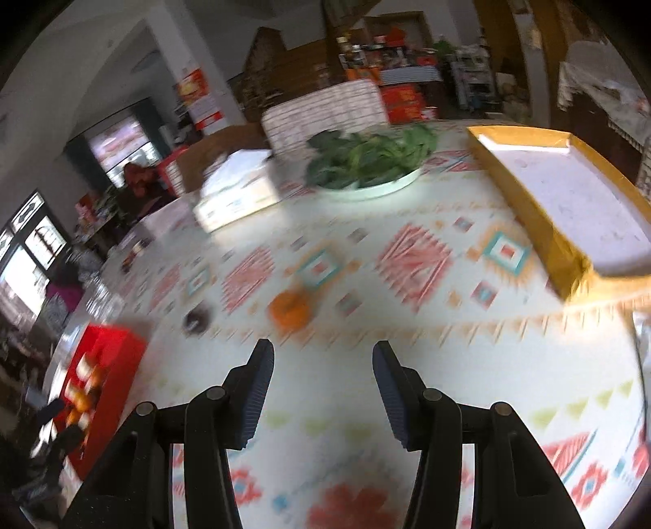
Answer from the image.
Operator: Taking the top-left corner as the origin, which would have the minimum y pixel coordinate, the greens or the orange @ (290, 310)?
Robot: the greens
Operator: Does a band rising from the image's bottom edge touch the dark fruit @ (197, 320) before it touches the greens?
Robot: yes
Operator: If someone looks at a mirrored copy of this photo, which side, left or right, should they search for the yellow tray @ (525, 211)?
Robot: left
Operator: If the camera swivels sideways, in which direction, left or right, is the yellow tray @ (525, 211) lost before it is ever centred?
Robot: left
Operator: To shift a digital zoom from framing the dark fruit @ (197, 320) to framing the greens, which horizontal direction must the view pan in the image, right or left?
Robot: right
